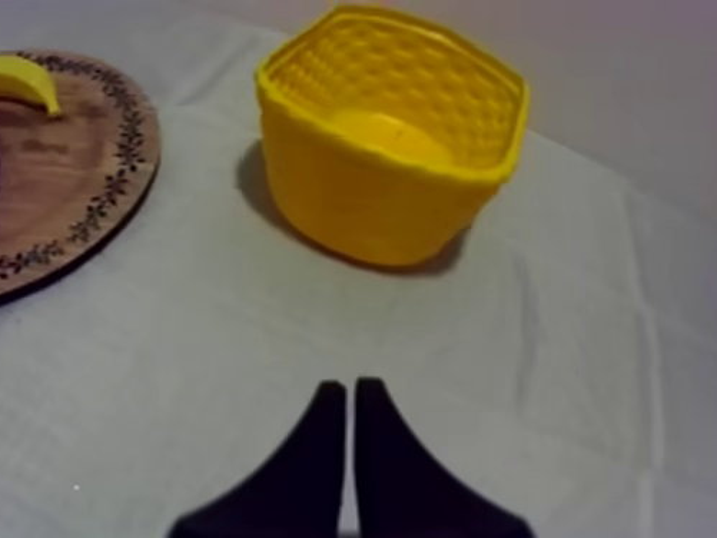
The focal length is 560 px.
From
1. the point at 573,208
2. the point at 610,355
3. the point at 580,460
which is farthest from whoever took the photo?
the point at 573,208

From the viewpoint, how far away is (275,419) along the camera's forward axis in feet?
0.996

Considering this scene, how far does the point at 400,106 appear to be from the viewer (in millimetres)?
510

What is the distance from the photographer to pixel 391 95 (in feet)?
1.656

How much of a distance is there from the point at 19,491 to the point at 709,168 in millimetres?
719

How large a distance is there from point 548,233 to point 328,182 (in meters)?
0.241

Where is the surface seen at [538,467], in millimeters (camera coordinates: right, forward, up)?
(115, 327, -127)

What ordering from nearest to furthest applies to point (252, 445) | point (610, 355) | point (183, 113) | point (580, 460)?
1. point (252, 445)
2. point (580, 460)
3. point (610, 355)
4. point (183, 113)

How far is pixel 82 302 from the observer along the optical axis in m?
0.313

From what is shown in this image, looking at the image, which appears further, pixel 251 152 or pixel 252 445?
pixel 251 152

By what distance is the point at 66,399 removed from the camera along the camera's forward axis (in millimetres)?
271

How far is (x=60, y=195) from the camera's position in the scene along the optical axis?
0.357 m

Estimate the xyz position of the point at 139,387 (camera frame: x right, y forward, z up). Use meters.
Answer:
(-0.123, 0.291, -0.066)

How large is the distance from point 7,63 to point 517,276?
471 mm

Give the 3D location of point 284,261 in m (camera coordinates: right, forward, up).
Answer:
(-0.051, 0.381, 0.005)

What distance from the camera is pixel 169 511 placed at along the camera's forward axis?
0.825 ft

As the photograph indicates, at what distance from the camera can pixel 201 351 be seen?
0.317 metres

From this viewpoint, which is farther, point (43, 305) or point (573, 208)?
point (573, 208)

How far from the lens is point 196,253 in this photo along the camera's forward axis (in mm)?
362

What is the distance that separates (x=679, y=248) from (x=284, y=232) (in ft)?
1.422

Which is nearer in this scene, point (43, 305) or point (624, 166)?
point (43, 305)

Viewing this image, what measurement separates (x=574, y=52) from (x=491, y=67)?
0.153 meters

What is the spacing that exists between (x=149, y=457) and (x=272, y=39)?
0.476 metres
